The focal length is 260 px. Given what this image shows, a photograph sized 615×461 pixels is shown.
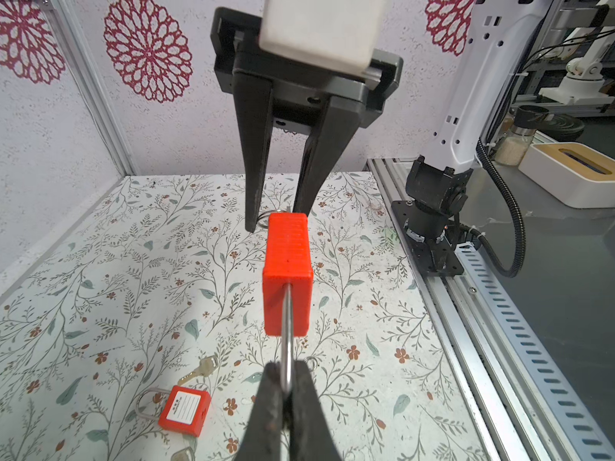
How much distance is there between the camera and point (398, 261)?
48.3 cm

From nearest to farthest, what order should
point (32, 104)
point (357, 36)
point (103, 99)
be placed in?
point (357, 36) < point (32, 104) < point (103, 99)

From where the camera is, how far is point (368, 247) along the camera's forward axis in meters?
0.508

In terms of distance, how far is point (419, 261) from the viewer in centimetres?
47.1

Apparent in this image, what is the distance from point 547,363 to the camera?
1.175 ft

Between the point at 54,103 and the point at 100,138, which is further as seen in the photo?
the point at 100,138

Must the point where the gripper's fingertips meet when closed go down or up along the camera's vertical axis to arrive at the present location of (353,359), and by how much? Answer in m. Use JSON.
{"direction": "down", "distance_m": 0.111}

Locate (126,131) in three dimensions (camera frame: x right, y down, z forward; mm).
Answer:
(-521, -267, 696)

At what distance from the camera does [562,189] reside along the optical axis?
23.88 inches

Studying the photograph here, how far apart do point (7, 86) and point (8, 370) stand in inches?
19.21

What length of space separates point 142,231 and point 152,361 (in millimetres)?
299

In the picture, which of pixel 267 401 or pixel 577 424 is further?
pixel 577 424

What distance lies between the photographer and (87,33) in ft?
1.825

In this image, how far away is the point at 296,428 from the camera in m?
0.065

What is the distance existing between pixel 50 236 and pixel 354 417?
682 mm

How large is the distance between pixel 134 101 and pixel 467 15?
0.820 m

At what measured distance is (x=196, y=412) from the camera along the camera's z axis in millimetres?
283

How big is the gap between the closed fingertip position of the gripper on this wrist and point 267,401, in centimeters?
2.2

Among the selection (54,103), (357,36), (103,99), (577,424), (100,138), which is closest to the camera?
(357,36)

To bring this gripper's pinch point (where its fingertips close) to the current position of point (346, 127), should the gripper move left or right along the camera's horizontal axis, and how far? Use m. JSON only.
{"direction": "right", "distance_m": 0.029}

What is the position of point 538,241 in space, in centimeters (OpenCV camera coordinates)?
(43.0, 2.0, 52.5)

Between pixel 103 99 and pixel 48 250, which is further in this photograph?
pixel 103 99

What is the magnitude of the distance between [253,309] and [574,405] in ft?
1.325

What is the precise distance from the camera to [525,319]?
403 mm

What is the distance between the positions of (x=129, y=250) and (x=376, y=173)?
612mm

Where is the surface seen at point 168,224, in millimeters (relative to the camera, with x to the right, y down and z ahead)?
(-311, -12, 552)

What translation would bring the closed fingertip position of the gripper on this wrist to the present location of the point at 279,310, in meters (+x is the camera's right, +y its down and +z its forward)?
(-0.004, -0.018, 0.017)
